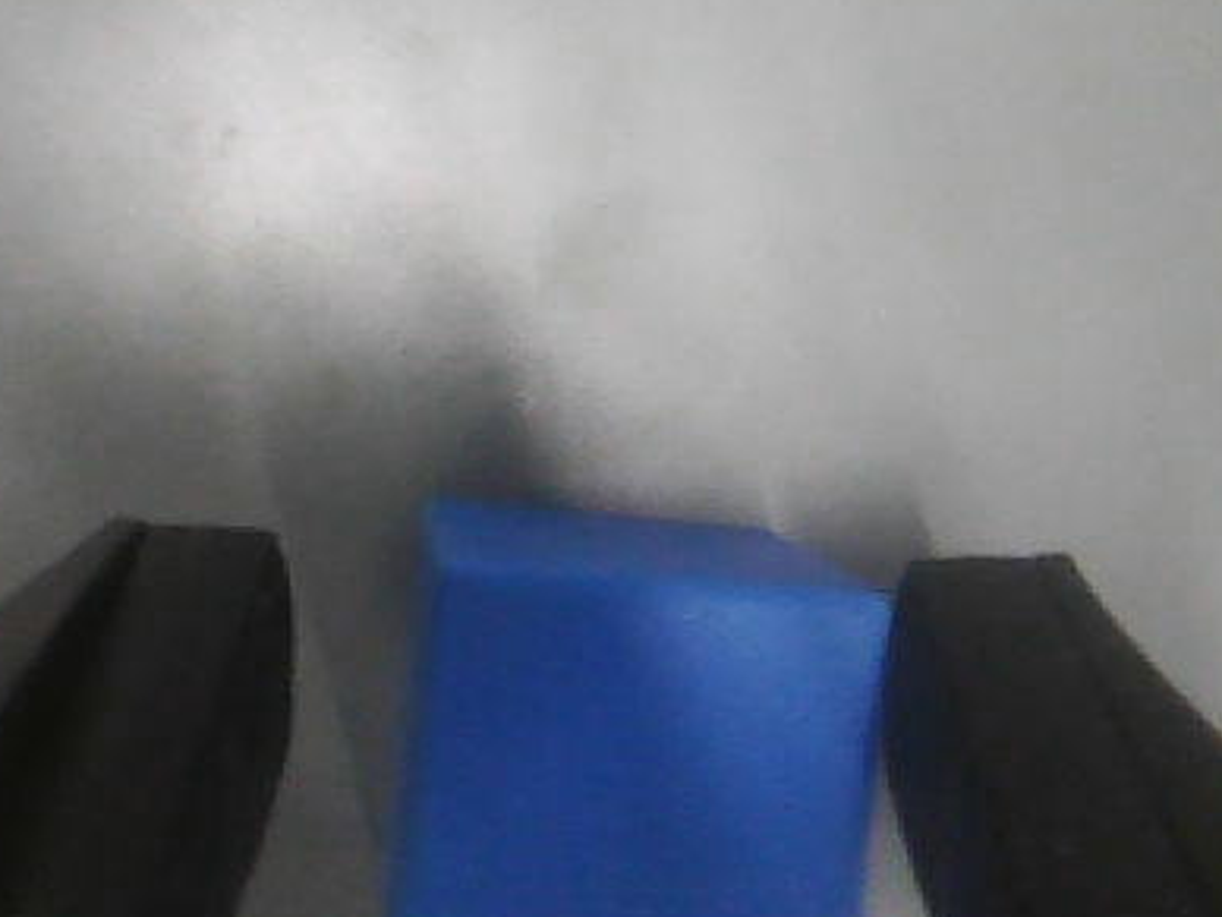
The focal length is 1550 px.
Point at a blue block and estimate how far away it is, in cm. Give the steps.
Position in the image: (640, 776)
Opposite edges: (407, 770), (868, 811)
Apparent size = sqrt((868 - 407)**2 + (811 - 770)**2) = 463 px
True size ~ 3.4 cm
Depth = focal length * true size / apparent size = 1550 * 3.4 / 463 = 11.4 cm
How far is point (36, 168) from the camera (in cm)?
14.8
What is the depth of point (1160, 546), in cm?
16.0
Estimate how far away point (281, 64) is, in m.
0.15
